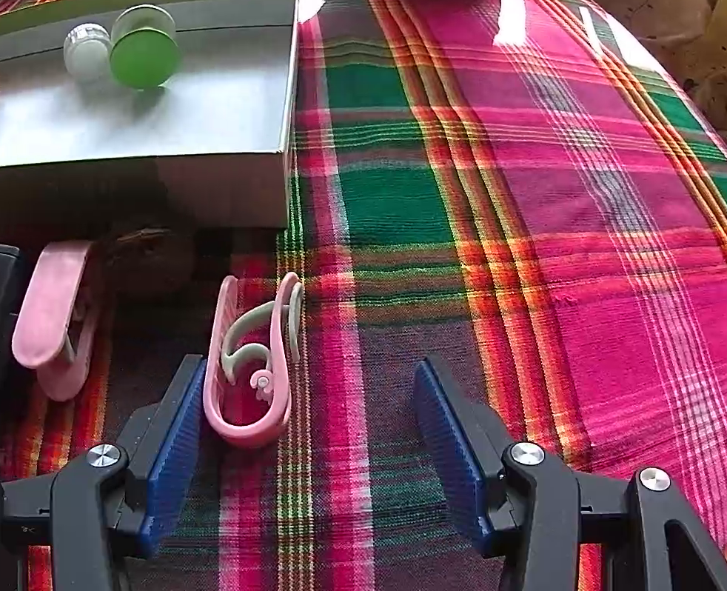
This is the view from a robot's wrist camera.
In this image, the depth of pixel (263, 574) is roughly 99 mm.
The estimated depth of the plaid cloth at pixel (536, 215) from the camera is 165 mm.
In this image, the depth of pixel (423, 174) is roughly 170 mm.
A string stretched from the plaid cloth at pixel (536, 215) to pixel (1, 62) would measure 322 mm.
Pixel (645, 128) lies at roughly 209 mm from the camera.
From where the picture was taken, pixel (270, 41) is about 208 mm away.
